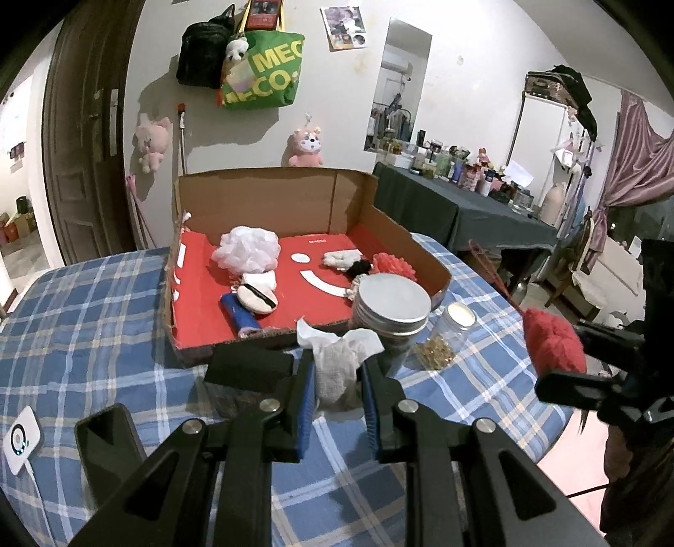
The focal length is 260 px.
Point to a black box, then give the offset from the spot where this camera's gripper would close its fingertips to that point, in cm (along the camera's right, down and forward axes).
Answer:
(249, 364), offset (-6.9, 2.2, 5.8)

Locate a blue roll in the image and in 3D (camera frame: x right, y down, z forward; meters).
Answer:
(240, 316), at (-0.113, 0.028, 0.286)

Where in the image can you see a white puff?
[247, 248]

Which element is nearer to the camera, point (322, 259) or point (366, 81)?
point (322, 259)

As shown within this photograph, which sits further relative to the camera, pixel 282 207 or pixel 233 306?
pixel 282 207

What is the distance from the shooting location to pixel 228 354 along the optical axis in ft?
0.63

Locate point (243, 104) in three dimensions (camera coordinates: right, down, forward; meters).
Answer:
(-0.391, -0.780, 0.815)

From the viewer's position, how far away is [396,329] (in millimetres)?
171

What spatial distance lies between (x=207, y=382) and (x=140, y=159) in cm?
123.2

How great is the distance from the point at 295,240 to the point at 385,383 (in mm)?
426

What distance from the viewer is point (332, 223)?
512 mm

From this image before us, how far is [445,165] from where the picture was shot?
132.6 cm

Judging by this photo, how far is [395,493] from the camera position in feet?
0.57

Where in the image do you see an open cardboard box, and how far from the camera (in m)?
[261, 198], 0.419 m

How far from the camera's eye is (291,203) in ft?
1.47

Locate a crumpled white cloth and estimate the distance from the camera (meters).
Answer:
(335,366), 0.110 meters

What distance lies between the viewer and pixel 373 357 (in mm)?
111

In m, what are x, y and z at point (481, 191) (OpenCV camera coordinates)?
(0.858, -0.602, 1.283)

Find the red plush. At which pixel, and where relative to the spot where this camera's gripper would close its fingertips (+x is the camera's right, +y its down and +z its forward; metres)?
(554, 343), offset (0.118, -0.007, -0.029)

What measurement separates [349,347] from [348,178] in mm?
423

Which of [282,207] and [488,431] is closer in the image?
[488,431]

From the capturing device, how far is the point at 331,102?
1.04 meters

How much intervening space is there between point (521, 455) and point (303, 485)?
18.7 cm
